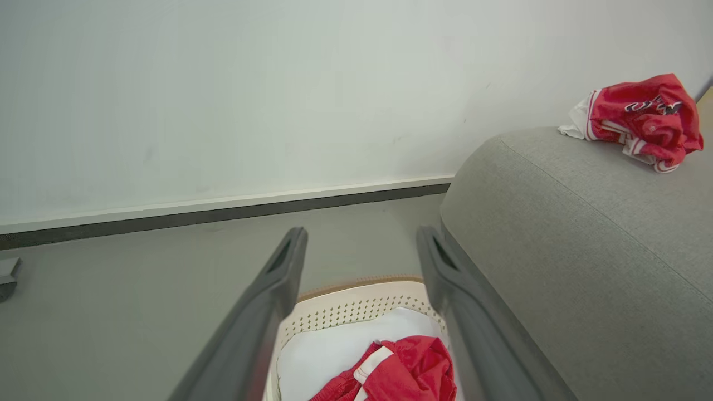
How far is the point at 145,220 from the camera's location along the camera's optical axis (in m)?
0.62

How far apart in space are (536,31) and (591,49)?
9.76 inches

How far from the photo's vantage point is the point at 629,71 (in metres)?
0.86

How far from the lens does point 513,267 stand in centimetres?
47.6

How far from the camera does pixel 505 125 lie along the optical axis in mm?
831

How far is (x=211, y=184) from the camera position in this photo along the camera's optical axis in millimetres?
633

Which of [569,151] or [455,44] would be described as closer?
[569,151]

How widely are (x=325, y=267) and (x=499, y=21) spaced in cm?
69.6

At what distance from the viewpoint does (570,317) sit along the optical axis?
390 millimetres

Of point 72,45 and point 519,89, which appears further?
point 519,89

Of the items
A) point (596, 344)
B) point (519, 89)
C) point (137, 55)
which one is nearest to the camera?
point (596, 344)

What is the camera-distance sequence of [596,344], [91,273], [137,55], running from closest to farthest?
1. [596,344]
2. [137,55]
3. [91,273]

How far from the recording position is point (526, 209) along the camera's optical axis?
0.45 meters

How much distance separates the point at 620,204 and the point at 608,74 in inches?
30.62

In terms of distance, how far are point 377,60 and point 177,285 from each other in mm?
632

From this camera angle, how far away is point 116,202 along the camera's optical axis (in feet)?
1.90

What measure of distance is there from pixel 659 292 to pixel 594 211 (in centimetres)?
12.2

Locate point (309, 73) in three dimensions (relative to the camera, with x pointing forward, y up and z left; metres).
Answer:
(0.549, 0.284, 0.097)

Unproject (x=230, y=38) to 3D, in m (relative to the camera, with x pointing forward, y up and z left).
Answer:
(0.466, 0.307, 0.221)

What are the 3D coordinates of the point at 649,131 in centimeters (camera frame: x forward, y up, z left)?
(37.9, 12.0, -43.0)

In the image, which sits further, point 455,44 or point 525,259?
point 455,44

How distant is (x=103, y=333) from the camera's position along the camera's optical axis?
0.46 meters

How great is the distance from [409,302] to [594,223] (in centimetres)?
30.5
